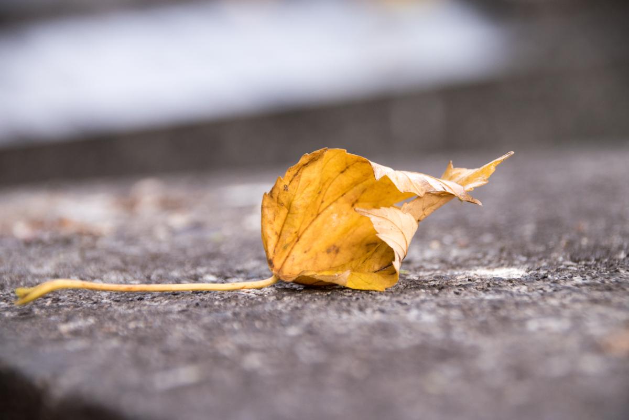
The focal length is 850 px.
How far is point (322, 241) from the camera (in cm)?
22.7
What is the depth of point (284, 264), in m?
0.228
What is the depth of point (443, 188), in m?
0.219
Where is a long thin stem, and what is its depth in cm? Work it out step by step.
Pixel: (111, 287)
Endpoints: (15, 291), (277, 280)
Apparent span = √((277 - 15)² + (291 - 280)²) = 262 px
True span ≈ 6.5 cm
Depth = focal length × true span / apparent span = 850 × 6.5 / 262 = 21.1 cm
